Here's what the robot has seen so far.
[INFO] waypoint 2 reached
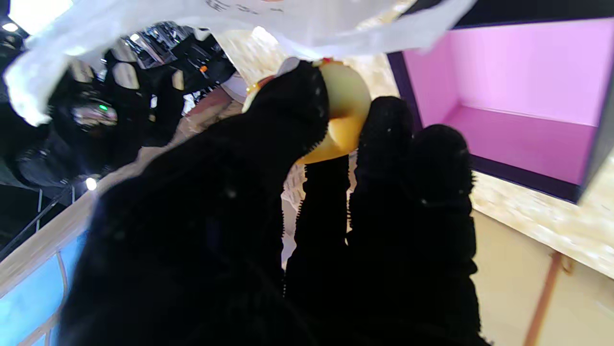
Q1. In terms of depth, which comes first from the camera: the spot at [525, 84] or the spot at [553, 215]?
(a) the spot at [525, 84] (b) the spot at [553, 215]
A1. a

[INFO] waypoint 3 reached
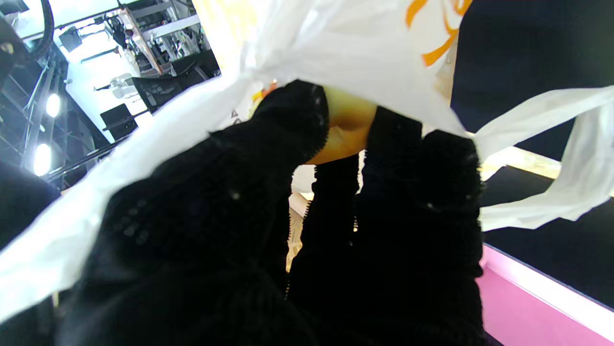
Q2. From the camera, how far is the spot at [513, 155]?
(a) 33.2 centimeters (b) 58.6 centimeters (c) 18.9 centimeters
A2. c

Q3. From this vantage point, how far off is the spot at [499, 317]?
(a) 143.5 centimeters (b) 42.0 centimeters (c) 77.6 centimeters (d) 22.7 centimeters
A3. d

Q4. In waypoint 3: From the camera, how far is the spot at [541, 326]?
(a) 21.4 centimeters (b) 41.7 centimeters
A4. a

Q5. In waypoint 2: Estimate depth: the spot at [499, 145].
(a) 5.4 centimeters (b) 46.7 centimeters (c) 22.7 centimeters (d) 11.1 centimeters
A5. c

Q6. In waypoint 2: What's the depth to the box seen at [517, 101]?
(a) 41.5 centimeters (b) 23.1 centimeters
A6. b

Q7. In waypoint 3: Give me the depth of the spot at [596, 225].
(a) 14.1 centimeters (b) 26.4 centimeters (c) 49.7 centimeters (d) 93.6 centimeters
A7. a

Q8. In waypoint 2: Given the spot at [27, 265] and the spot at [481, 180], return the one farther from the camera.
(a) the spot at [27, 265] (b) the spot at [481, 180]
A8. a

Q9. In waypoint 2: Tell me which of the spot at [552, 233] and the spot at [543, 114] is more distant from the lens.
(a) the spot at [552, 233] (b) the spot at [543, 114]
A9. a

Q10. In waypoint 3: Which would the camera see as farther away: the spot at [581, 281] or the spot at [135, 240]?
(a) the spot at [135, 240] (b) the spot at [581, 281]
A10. b

